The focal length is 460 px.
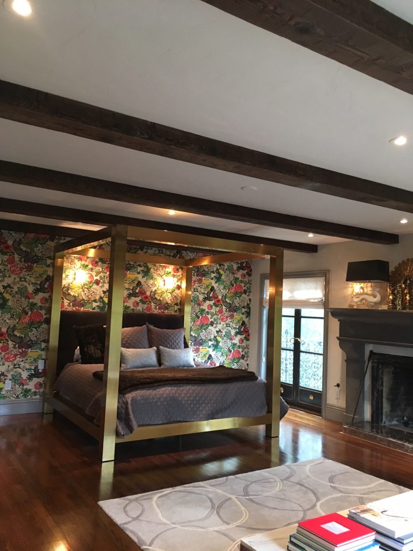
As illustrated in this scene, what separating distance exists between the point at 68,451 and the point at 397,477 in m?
2.89

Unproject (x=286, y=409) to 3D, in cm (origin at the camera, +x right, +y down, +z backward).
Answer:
(90, 151, -520)

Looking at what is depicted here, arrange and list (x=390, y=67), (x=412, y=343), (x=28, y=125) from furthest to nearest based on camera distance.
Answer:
(x=412, y=343) > (x=28, y=125) > (x=390, y=67)

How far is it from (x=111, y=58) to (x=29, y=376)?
4.66 m

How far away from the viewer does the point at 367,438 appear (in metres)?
5.15

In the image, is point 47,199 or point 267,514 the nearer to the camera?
point 267,514

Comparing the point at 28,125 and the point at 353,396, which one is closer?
the point at 28,125

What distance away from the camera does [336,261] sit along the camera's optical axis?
6.46 m

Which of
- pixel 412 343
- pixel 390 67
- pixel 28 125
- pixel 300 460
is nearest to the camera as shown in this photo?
pixel 390 67

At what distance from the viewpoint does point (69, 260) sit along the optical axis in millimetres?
6160

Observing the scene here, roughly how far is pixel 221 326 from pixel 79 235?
8.95 ft

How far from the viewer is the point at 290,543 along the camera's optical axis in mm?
1988

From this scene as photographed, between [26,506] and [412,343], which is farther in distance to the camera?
[412,343]

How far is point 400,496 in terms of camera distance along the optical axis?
2393 mm

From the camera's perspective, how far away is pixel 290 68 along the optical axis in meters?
2.01

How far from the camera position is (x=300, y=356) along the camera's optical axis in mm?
6965

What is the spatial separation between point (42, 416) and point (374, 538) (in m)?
4.49

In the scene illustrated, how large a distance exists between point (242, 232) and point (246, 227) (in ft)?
1.35

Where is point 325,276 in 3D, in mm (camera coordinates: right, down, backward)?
(1693, 11, -6574)

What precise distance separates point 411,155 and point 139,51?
1.89 metres

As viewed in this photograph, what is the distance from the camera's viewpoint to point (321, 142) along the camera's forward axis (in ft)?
9.22

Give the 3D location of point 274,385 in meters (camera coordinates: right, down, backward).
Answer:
(0.74, 1.19, -5.01)

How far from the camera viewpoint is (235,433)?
5.16m
